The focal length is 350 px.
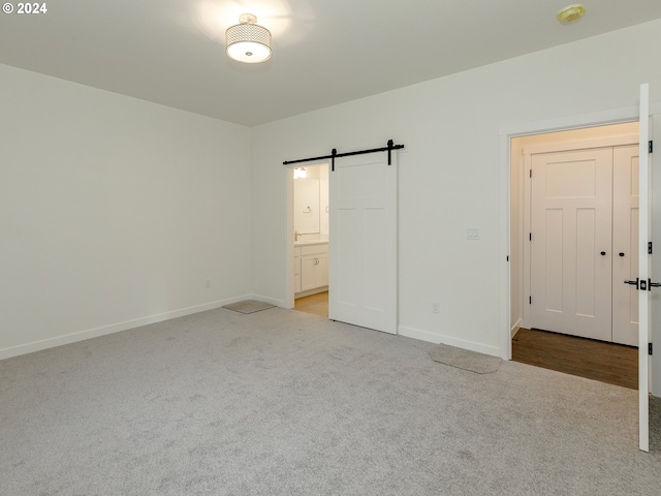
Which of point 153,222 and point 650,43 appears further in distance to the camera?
point 153,222

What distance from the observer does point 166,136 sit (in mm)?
4527

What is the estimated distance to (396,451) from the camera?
6.48ft

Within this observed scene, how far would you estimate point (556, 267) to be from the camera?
13.5 feet

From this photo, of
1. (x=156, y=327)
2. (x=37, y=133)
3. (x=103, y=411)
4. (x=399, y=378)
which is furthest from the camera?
(x=156, y=327)

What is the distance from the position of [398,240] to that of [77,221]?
3.48 meters

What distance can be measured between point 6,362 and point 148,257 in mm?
1641

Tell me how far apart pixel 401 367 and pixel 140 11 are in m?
3.36

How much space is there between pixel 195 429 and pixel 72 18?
9.64 ft

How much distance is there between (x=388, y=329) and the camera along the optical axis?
4023 mm

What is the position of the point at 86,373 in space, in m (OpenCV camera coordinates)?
(-2.07, 1.06, 2.99)

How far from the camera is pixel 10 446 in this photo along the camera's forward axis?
2016mm

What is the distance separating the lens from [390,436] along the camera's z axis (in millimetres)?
2107

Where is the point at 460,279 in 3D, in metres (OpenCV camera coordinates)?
(1.29, 0.31, 3.52)

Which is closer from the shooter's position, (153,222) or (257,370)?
(257,370)

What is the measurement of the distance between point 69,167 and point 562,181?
17.8 ft

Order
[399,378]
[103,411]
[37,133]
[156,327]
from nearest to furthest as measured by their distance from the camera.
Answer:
[103,411]
[399,378]
[37,133]
[156,327]

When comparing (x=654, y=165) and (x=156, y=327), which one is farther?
(x=156, y=327)

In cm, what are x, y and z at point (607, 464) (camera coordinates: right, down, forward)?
(146, 114, 185)

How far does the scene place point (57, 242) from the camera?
3.65 metres

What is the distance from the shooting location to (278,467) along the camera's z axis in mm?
1846

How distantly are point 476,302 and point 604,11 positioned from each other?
242 centimetres

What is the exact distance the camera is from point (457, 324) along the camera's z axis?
3566mm
